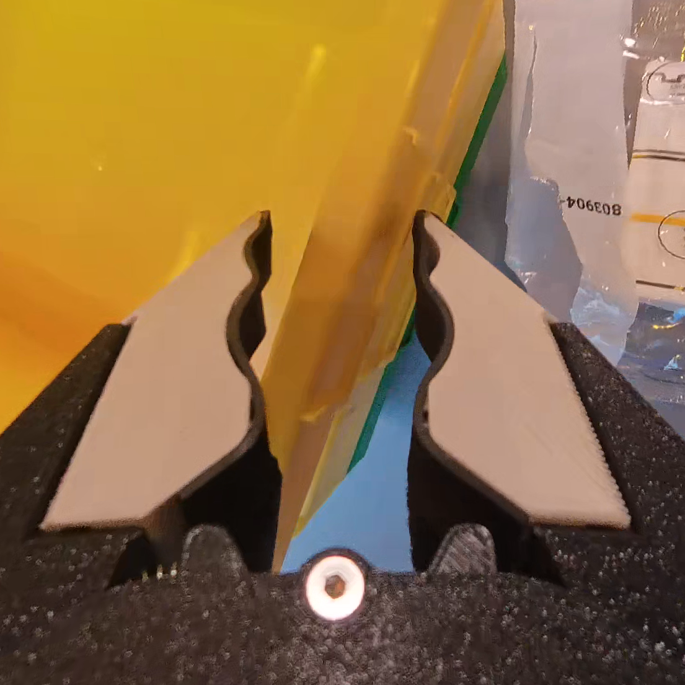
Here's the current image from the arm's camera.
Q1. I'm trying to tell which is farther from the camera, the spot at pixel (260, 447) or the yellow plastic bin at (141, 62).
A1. The yellow plastic bin at (141, 62)

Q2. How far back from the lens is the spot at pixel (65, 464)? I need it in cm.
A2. 7.2 centimetres

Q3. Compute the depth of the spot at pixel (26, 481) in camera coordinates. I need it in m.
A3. 0.070 metres

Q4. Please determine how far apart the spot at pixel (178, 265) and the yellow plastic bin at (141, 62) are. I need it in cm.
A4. 9.4 centimetres

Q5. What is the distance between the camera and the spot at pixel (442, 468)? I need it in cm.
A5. 7.3 centimetres

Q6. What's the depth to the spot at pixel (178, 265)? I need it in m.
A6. 0.221 metres

